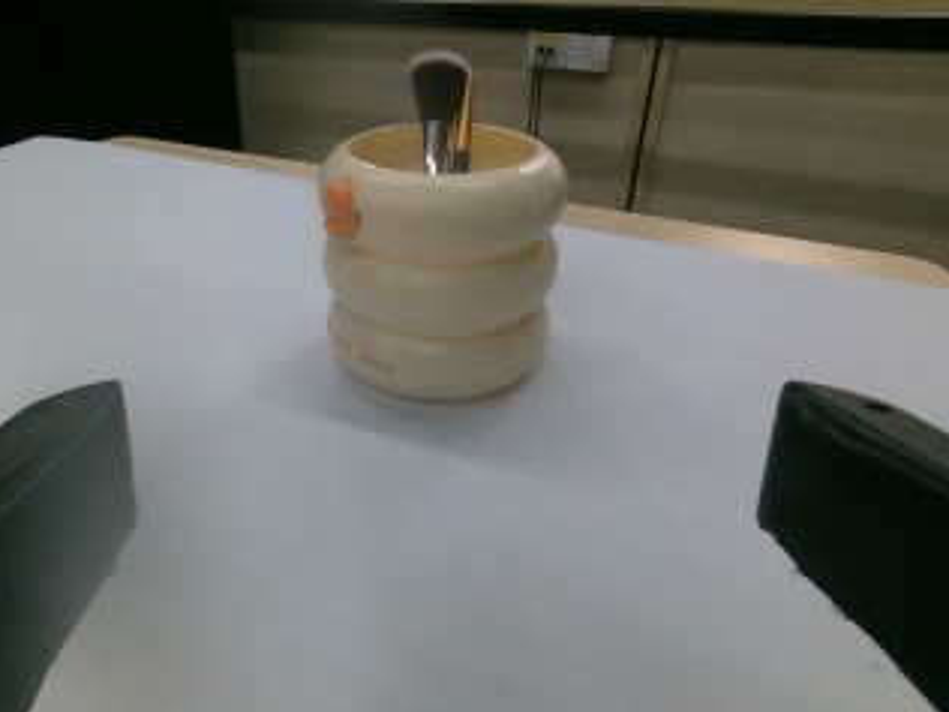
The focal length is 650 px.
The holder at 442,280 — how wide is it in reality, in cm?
About 9.5 cm

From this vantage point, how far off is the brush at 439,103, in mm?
About 285 mm

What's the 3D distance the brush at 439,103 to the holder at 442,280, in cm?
About 9.0 cm

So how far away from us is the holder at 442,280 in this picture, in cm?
About 24.8 cm

